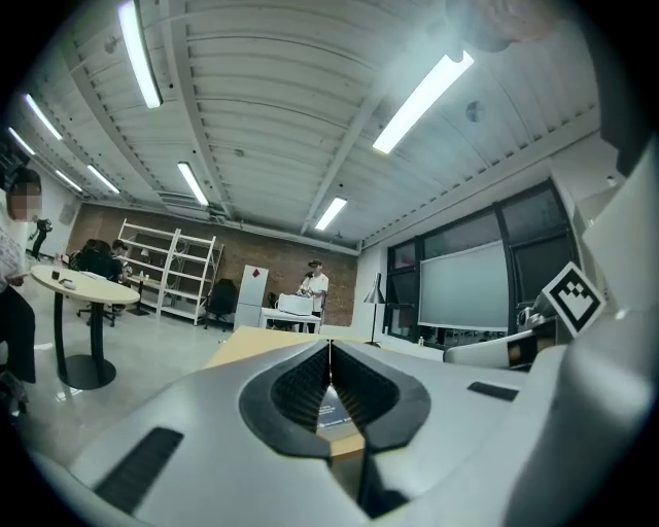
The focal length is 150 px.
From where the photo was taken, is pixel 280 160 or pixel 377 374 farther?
pixel 280 160

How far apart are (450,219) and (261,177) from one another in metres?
3.482

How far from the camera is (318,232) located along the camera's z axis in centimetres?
431.0

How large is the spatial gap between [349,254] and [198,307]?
421.5cm

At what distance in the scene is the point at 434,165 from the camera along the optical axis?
166.1 cm

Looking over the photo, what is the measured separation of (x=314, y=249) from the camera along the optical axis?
14.646ft

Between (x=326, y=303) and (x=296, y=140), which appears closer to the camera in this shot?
(x=296, y=140)

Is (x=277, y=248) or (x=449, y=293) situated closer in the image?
(x=449, y=293)

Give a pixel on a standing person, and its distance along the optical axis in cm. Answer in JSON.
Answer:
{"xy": [316, 280], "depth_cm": 267.7}

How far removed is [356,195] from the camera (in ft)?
8.625

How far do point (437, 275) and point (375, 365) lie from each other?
3.181 metres

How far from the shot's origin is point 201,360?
1483 mm

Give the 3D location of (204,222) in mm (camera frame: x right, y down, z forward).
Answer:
(-3356, -1137, 3493)

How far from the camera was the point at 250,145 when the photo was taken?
1.739 m

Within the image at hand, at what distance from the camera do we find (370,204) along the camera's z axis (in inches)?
111.23

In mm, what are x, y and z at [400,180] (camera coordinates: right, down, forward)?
(1101, -1292, 2093)

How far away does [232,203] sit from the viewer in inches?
115.85

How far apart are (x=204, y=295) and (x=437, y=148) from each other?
17.103ft
